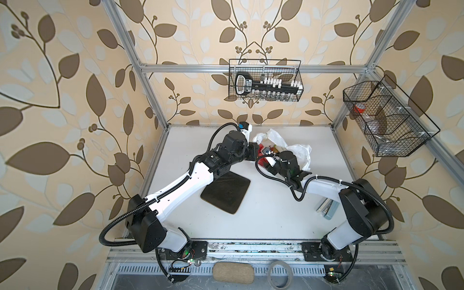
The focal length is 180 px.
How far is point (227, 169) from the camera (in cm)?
56.0
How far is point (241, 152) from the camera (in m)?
0.583
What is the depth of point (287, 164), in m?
0.710
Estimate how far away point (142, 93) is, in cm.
101.5
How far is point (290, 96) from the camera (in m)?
0.886
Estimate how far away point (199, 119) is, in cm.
124.4
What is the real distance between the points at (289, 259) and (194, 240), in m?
0.412
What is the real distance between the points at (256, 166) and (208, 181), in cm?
24.9
